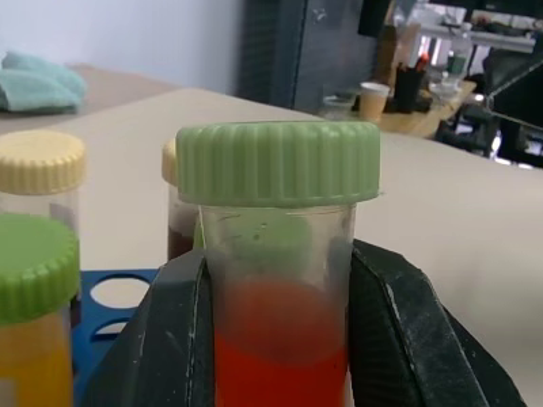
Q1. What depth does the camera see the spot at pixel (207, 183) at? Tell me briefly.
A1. Depth: 8.0 centimetres.

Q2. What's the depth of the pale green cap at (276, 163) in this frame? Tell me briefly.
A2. The camera is 7.6 centimetres from the pale green cap at (276, 163).

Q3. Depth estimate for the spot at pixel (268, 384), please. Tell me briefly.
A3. Its depth is about 8.6 centimetres.

